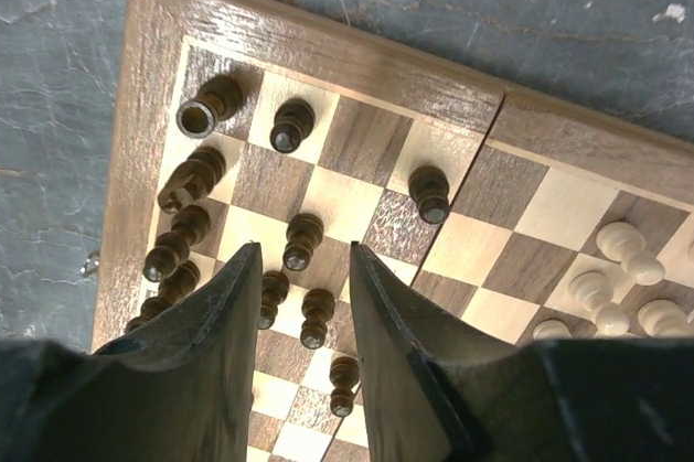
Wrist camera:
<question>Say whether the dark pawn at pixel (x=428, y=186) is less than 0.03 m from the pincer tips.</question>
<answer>no</answer>
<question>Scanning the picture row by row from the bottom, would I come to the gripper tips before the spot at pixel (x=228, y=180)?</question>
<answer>yes</answer>
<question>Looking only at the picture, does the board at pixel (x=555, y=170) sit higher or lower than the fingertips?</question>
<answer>higher</answer>
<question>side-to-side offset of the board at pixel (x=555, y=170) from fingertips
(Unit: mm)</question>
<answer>right by 97 mm</answer>
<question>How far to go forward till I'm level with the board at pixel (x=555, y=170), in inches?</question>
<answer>approximately 1.7 in</answer>
